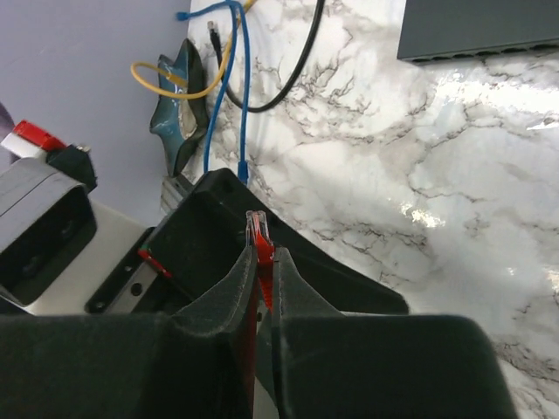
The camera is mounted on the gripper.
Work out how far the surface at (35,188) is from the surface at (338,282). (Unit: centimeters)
13.9

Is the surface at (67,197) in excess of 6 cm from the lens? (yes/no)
yes

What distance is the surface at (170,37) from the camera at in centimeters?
60.8

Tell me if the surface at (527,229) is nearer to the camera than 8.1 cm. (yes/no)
no

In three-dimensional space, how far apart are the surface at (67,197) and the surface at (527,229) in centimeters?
23.7

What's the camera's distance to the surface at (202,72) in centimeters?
52.2

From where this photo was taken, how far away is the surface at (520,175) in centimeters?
20.3

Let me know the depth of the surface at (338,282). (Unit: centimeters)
18.1

